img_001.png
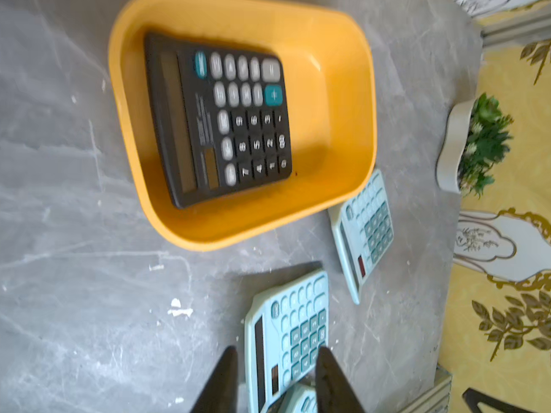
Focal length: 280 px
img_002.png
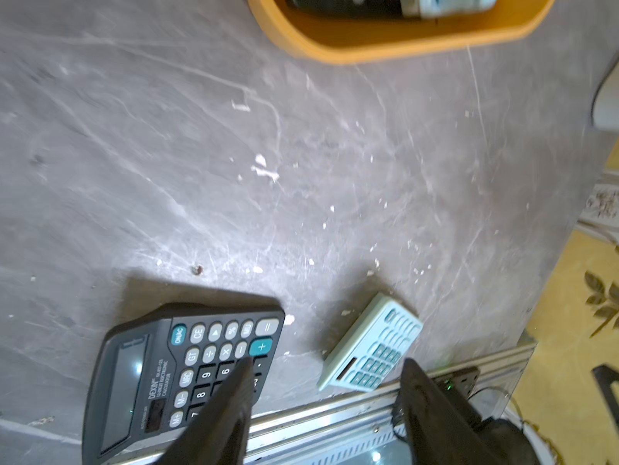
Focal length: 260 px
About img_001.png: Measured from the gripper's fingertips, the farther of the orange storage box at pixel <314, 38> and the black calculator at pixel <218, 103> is the orange storage box.
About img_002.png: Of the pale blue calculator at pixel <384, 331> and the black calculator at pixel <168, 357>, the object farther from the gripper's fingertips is the pale blue calculator.
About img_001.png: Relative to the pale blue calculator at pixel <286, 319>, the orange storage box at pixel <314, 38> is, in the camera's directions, 0.028 metres to the right, 0.282 metres up and 0.029 metres back.
